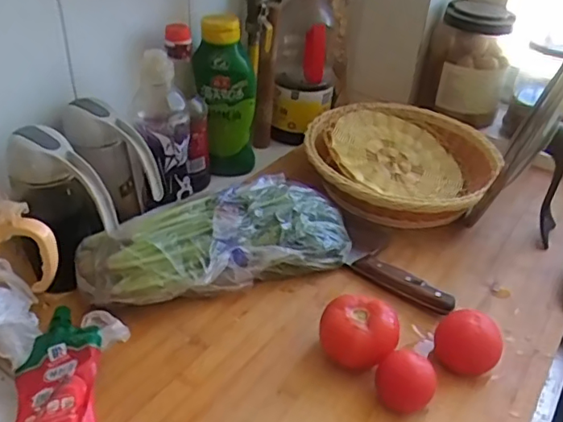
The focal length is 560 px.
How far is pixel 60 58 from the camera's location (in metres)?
0.672

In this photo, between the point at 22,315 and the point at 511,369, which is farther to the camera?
the point at 511,369

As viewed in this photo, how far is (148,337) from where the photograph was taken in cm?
59.3

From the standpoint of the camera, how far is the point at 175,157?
2.412ft

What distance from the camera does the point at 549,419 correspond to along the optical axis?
1.839ft

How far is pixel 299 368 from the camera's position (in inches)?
22.15

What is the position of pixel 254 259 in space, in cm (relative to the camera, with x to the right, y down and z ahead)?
(-3.0, 5.6, 63.9)

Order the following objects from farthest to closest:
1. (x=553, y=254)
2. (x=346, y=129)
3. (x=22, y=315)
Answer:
(x=346, y=129) → (x=553, y=254) → (x=22, y=315)

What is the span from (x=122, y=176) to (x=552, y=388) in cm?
55.4

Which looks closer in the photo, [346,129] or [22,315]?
[22,315]

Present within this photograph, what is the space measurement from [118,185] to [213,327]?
22.1cm

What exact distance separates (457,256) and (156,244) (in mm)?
376

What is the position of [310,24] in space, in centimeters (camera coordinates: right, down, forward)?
(4.8, -30.6, 91.5)

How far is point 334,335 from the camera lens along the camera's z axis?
554 mm

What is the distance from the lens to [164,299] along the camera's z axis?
2.026 feet

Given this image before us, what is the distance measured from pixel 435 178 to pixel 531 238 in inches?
6.57

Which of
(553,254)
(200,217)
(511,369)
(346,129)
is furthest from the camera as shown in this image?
(346,129)

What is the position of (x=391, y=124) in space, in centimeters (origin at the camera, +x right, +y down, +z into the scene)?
(17.8, -14.1, 89.8)

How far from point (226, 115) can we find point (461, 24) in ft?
1.371

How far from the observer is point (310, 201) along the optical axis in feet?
2.295

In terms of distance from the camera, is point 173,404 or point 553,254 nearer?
point 173,404

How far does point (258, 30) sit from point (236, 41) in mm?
39

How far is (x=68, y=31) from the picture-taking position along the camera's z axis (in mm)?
656
